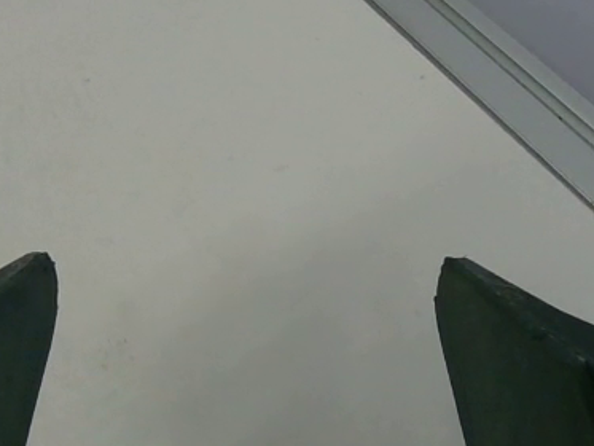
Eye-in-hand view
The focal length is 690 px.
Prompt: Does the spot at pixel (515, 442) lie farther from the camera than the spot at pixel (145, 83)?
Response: no

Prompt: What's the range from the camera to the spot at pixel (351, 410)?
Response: approx. 0.234 m

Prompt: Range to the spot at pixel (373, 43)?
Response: approx. 0.319 m

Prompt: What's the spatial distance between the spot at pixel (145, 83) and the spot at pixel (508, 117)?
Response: approx. 0.165 m

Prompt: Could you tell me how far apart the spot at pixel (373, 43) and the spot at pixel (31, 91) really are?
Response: approx. 0.160 m

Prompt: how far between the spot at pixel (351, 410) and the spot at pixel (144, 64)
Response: approx. 0.182 m

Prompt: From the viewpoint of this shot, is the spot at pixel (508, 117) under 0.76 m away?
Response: yes

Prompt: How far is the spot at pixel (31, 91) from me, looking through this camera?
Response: approx. 0.308 m

